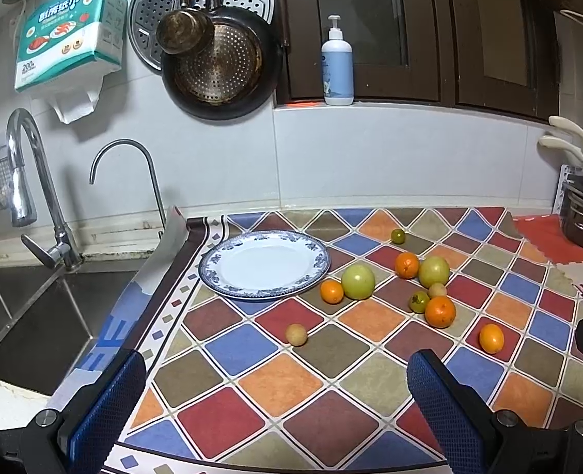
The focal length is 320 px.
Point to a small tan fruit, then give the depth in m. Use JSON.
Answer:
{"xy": [297, 335], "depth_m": 0.354}

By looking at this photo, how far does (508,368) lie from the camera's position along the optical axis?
287 mm

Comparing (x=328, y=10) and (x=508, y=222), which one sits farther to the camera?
(x=508, y=222)

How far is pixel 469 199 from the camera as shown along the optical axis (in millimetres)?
641

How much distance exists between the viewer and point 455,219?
616mm

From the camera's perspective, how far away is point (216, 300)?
1.482 ft

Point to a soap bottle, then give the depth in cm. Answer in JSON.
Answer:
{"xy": [337, 65], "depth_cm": 53.7}

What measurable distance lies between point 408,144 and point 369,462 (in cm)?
56.5

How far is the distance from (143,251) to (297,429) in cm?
52.3

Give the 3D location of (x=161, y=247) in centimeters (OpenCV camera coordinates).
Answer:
(-23.2, 1.7, 53.3)

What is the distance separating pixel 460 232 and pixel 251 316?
0.468m

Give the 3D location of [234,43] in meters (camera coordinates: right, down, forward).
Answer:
(-0.093, -0.339, 0.472)

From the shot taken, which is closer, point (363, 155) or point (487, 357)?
point (487, 357)

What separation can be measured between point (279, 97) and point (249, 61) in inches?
5.48

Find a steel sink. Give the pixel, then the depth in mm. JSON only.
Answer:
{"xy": [17, 313], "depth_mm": 453}

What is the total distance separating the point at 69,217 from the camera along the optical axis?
66.3 cm

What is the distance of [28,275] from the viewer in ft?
1.936

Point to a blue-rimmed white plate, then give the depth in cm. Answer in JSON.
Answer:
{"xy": [263, 264], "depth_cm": 53.3}

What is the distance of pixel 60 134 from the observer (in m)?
0.569

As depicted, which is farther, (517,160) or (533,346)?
(517,160)

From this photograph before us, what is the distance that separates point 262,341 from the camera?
37.1cm
